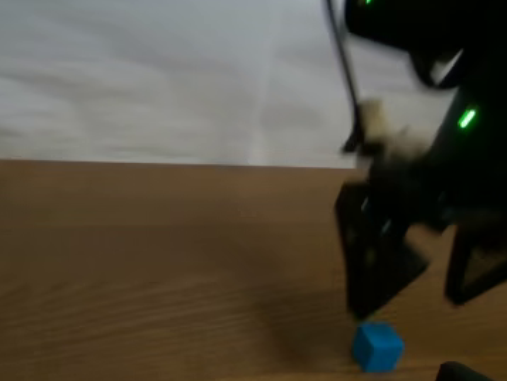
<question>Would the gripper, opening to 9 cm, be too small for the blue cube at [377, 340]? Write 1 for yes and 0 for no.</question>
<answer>0</answer>
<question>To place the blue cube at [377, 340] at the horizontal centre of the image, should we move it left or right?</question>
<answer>left</answer>
